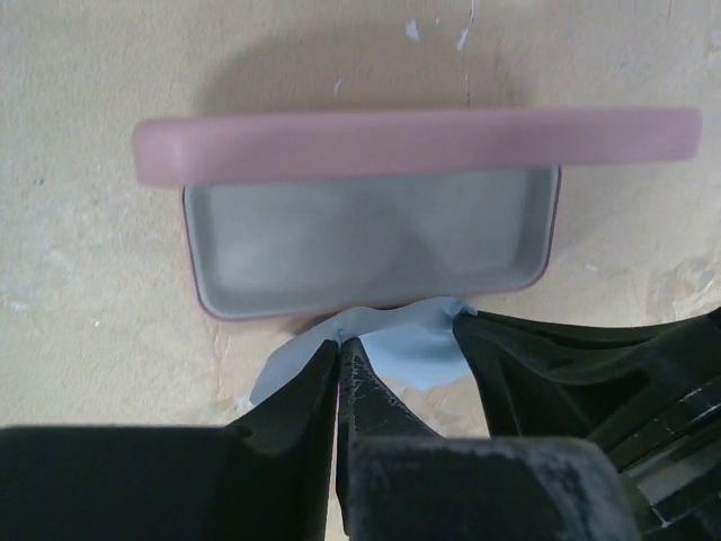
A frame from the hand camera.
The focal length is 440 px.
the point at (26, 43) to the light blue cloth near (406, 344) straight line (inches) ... 7.0
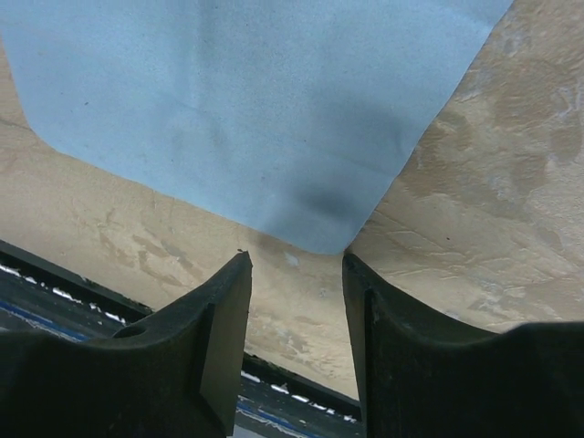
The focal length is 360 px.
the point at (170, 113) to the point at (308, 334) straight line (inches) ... 5.4
